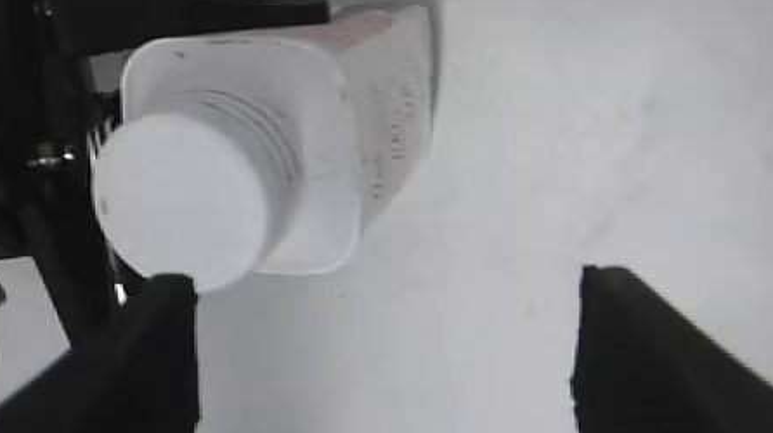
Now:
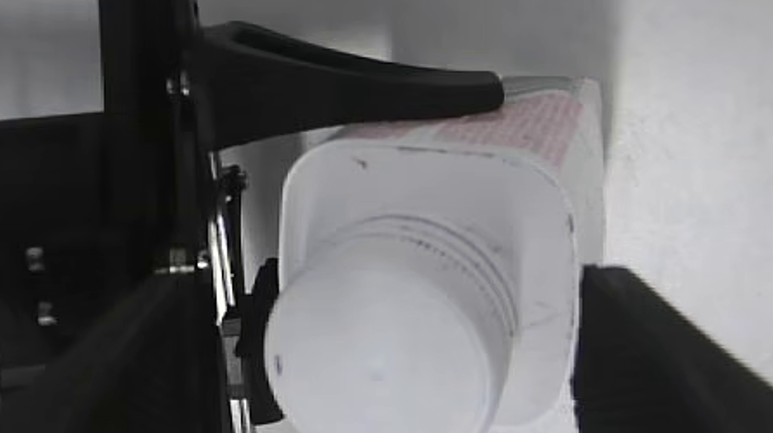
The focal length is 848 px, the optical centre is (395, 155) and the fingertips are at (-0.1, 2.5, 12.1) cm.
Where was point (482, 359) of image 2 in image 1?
[259, 189]
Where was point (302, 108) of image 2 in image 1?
[150, 23]
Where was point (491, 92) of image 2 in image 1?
[314, 10]
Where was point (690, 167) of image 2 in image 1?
[506, 77]
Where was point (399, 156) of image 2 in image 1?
[209, 47]
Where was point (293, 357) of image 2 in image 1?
[116, 199]
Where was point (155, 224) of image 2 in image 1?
[26, 125]
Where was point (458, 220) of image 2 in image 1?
[250, 93]
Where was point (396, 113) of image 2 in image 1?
[230, 25]
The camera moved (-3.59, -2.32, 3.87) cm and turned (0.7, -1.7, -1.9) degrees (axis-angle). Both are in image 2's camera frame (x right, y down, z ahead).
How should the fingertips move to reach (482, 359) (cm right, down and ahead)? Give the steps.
Same point in image 1: (259, 189)
Lens distortion: small
Without the rotation = (259, 189) rotated by (-0.7, 1.7, 1.9) degrees = (283, 195)
Shift in x = 283 - 482 = -199 px
Pixels from centre = 283 - 395 = -112 px
Depth = (focal length × move right - pixels from centre × move ahead) / shift = (848 × (-3.59) - (-112) × 3.87) / (-199) = (-3044.32 - (-433.44)) / (-199) = -2610.88 / (-199) = 13.1 cm
Right of the camera = (x - centre x) × depth / focal length = (482 - 395) × 13.1 / 848 = 1.3 cm
Down from the camera = (y - centre y) × depth / focal length = (359 - 155) × 13.1 / 848 = 3.2 cm
From the fingertips = (right, down, depth) - fingertips = (1.3, 3.2, 13.1) - (-0.1, 2.5, 12.1) = (1.4, 0.7, 1.0) cm
Is that point where the fingertips would close? maybe
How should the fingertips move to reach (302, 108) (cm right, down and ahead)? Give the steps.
Same point in image 1: (150, 23)
Lens distortion: small
Without the rotation = (150, 23) rotated by (-0.7, 1.7, 1.9) degrees = (182, 27)
Shift in x = 182 - 302 = -120 px
Pixels from centre = 182 - 395 = -213 px
Depth = (focal length × move right - pixels from centre × move ahead) / shift = (848 × (-3.59) - (-213) × 3.87) / (-120) = (-3044.32 - (-824.31)) / (-120) = -2220.01 / (-120) = 18.5 cm
Right of the camera = (x - centre x) × depth / focal length = (302 - 395) × 18.5 / 848 = -2.0 cm
Down from the camera = (y - centre y) × depth / focal length = (108 - 155) × 18.5 / 848 = -1.0 cm
From the fingertips = (right, down, depth) - fingertips = (-2.0, -1.0, 18.5) - (-0.1, 2.5, 12.1) = (-1.9, -3.5, 6.4) cm
Is that point where the fingertips would close? no
